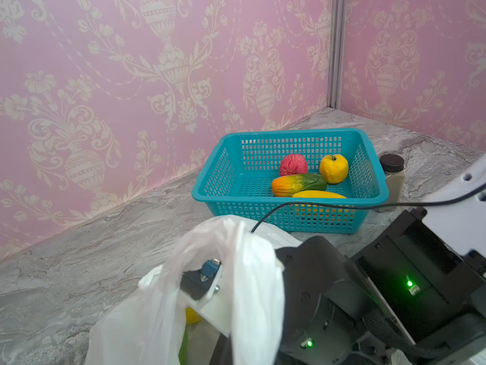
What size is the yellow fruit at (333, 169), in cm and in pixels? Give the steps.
True size: about 6.4 cm
Opposite edges: (319, 169), (348, 169)
Apparent size = 348 - 319 = 29 px
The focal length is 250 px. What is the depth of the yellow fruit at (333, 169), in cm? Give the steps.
Distance from the camera = focal length * true size / apparent size = 250 * 6.4 / 29 = 55.2 cm
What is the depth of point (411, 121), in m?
0.834
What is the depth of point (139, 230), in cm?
58.1
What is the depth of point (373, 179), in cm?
46.6
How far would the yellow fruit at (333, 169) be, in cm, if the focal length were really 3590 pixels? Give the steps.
Distance from the camera = focal length * true size / apparent size = 3590 * 6.4 / 29 = 792.3 cm
